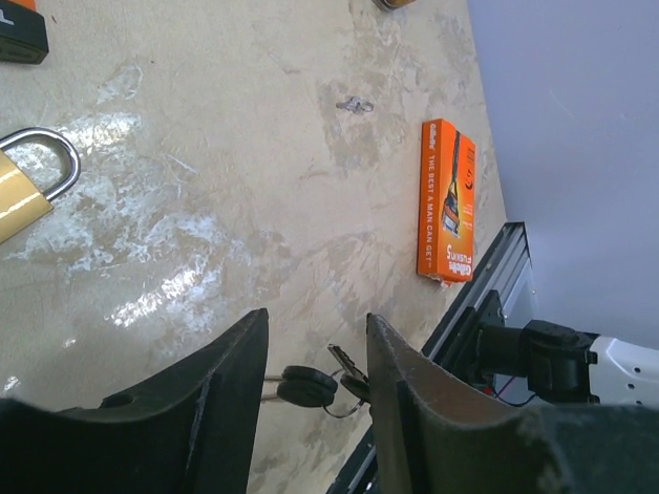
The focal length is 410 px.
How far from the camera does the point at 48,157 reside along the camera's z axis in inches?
7.55

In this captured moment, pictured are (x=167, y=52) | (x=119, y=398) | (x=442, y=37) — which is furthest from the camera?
(x=442, y=37)

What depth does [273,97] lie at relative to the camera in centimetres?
29.8

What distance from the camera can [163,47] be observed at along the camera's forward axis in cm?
23.5

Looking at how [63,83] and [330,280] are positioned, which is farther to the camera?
[330,280]

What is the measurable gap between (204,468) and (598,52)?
27.52 inches

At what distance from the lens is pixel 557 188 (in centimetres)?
67.1

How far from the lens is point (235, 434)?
94 mm

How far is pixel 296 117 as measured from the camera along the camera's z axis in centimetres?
31.6

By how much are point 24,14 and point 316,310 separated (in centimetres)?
24.4

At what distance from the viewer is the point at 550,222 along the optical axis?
70.6 centimetres

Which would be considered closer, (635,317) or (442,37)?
(442,37)

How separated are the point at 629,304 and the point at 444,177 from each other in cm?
49.5

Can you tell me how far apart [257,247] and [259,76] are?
121 mm

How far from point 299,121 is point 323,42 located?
79mm

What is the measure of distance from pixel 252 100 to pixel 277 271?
121 mm

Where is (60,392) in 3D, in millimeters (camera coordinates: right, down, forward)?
(-127, 69, 193)

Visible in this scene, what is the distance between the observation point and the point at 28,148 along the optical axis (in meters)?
0.186

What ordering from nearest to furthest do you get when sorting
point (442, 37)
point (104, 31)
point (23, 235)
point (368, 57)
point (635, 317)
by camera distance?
point (23, 235) < point (104, 31) < point (368, 57) < point (442, 37) < point (635, 317)

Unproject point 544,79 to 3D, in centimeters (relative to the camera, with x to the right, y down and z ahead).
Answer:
(32.4, -25.3, 60.7)

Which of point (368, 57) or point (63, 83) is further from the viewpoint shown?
point (368, 57)

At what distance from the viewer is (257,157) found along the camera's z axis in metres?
0.286

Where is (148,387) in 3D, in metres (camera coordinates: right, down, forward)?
(-0.035, 0.027, 0.079)
